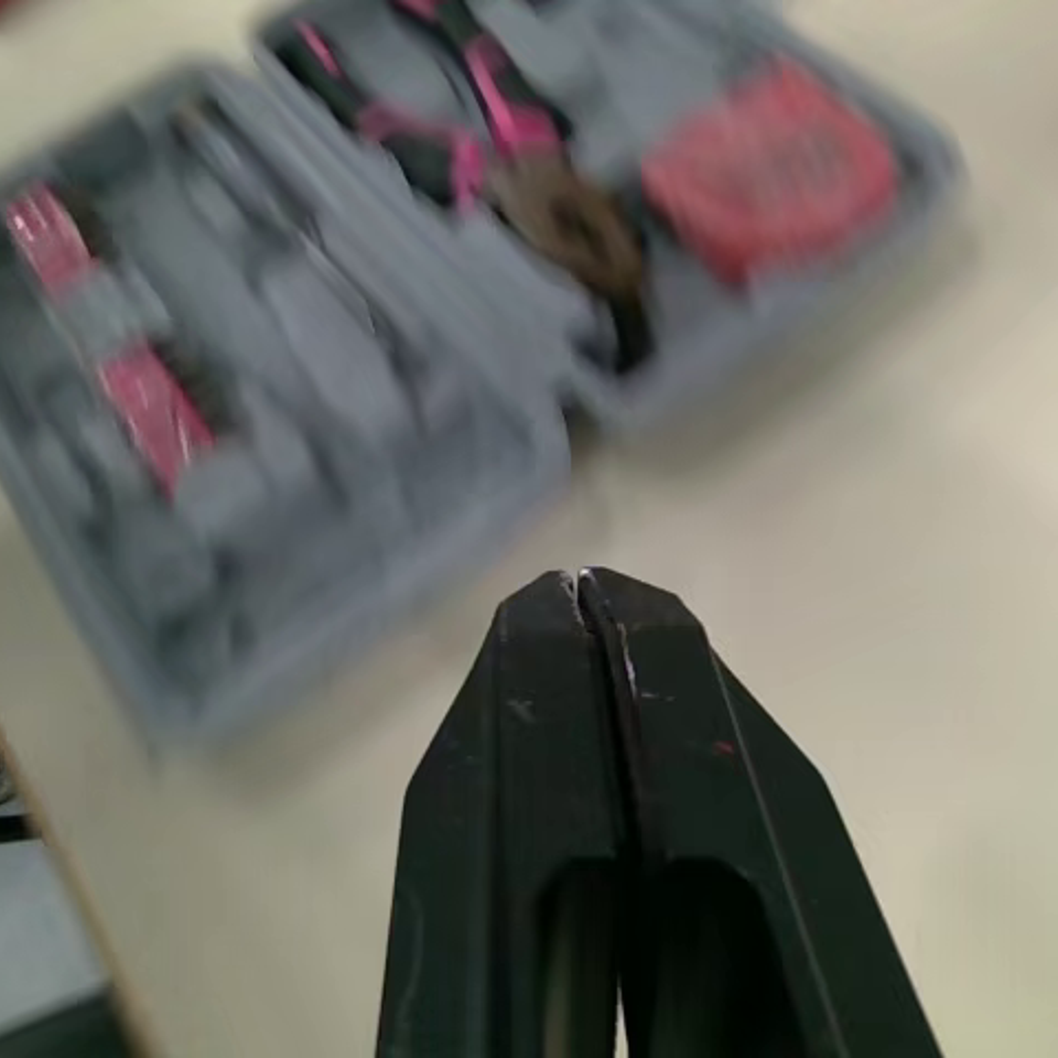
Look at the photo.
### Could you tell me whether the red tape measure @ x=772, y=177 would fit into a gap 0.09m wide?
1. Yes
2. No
1

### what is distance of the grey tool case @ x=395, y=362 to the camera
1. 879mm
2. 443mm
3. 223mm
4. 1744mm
3

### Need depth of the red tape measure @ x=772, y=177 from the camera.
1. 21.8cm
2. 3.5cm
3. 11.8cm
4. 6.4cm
1

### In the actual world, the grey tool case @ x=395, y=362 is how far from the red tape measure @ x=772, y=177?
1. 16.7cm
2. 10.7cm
2

